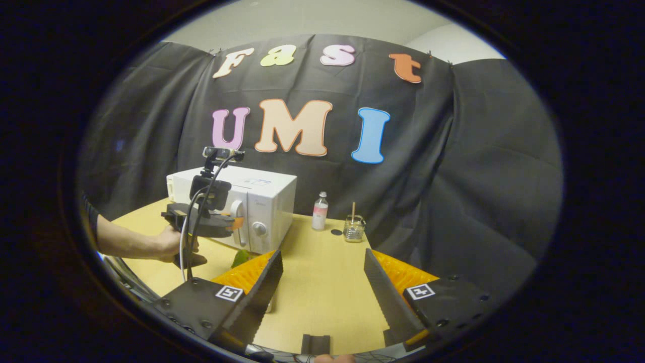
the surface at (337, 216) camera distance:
844 mm
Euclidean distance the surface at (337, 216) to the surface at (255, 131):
672 mm
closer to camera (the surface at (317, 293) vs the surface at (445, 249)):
The surface at (317, 293)
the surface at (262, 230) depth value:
418 mm
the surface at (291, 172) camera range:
790 mm
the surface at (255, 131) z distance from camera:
754 mm
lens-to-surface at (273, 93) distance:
706 mm
